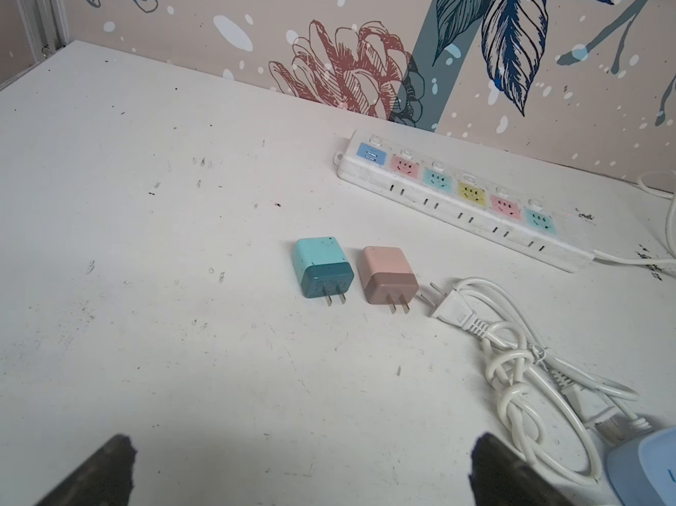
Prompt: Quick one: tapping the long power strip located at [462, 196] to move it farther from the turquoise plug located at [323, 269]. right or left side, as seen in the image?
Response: Left.

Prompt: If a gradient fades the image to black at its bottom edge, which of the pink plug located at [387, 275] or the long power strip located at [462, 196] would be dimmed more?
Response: The pink plug.

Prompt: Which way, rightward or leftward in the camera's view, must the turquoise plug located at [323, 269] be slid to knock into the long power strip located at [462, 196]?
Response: Rightward.

